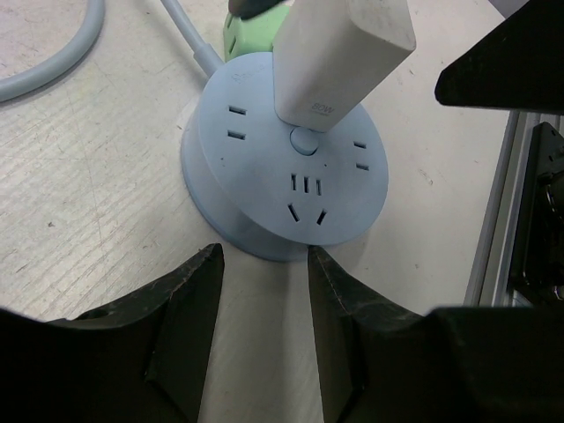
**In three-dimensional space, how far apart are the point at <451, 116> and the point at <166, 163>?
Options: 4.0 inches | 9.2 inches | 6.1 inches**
9.2 inches

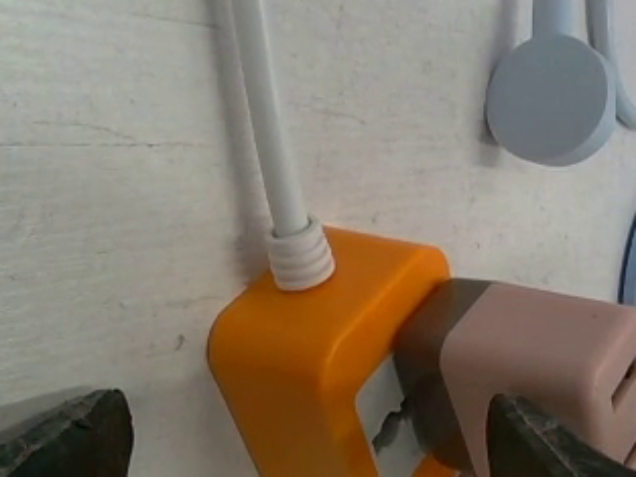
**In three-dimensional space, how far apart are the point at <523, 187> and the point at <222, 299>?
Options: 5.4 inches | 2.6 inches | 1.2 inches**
5.4 inches

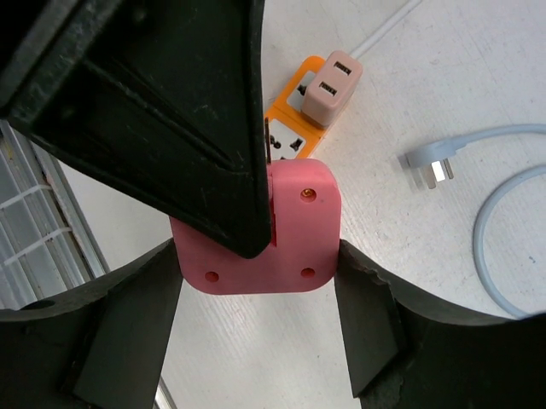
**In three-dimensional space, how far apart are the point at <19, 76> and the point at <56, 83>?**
0.3 inches

